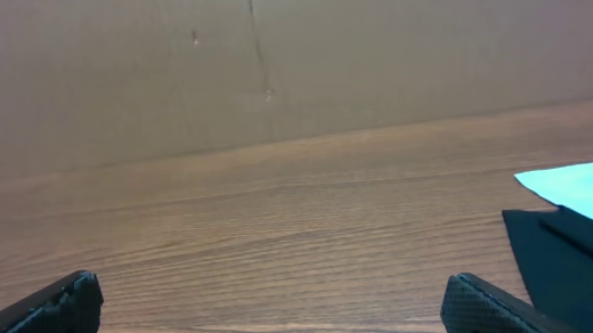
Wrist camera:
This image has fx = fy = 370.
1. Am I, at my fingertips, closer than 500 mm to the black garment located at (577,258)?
Yes
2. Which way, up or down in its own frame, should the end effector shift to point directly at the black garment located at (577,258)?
Down
